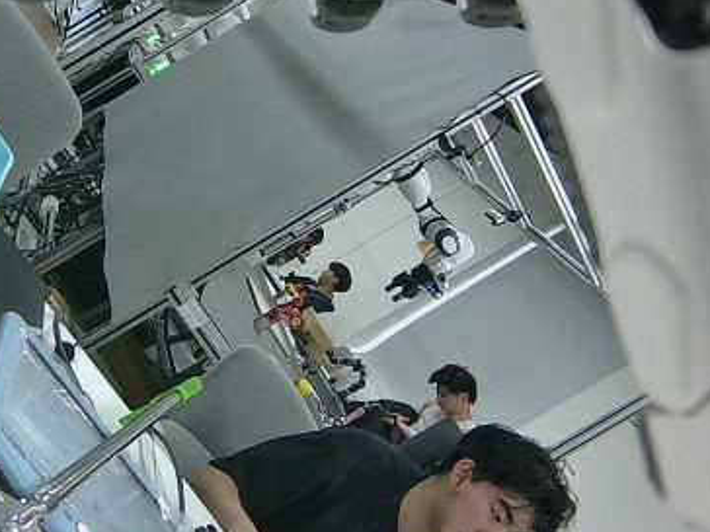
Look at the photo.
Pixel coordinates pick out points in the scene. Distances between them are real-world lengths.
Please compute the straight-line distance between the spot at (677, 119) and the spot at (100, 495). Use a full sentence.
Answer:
The segment joining the spot at (677, 119) and the spot at (100, 495) has a length of 29.6 in.
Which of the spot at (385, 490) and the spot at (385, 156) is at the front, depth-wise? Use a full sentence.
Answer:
Between the spot at (385, 490) and the spot at (385, 156), the one that comes first in depth is the spot at (385, 490).
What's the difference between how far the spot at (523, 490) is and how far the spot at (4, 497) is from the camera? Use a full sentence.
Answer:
The depth of the spot at (523, 490) exceeds that of the spot at (4, 497) by 43.5 in.
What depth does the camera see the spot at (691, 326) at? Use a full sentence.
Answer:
The range from the camera to the spot at (691, 326) is 3.4 in.
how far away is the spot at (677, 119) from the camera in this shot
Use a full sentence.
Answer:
The spot at (677, 119) has a depth from the camera of 3.1 in.
